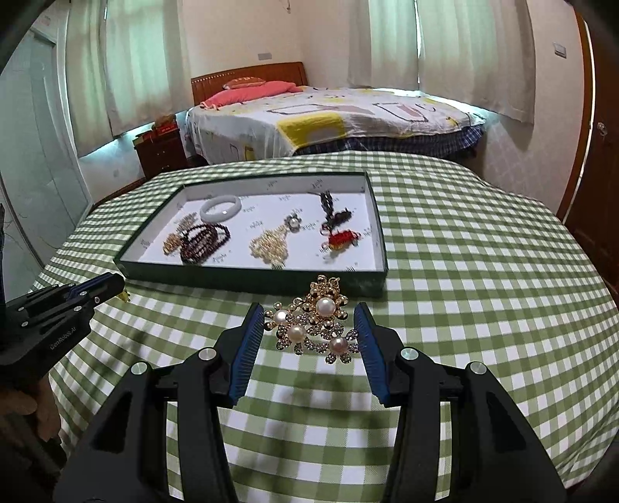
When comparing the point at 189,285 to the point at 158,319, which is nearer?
the point at 158,319

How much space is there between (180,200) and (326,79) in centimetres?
257.1

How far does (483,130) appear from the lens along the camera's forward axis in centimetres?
111.4

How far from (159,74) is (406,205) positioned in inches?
102.74

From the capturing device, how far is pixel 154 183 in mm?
611

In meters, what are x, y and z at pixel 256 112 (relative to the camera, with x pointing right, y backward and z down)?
(-0.213, -0.826, -0.549)

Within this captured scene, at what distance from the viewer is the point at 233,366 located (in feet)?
0.228

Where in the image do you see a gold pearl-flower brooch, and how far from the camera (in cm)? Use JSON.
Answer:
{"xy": [315, 325], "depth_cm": 11.1}

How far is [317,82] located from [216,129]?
1.907 m

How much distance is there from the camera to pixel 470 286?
0.210 m

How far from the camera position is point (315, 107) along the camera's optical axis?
0.794m

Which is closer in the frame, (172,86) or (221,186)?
(221,186)

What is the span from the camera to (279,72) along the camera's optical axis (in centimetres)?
222.5

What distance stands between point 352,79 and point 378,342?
95.06 inches

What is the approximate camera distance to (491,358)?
14.6 cm

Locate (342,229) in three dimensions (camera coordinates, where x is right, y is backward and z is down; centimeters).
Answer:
(4.1, -29.8, -2.5)

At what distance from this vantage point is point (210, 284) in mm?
234
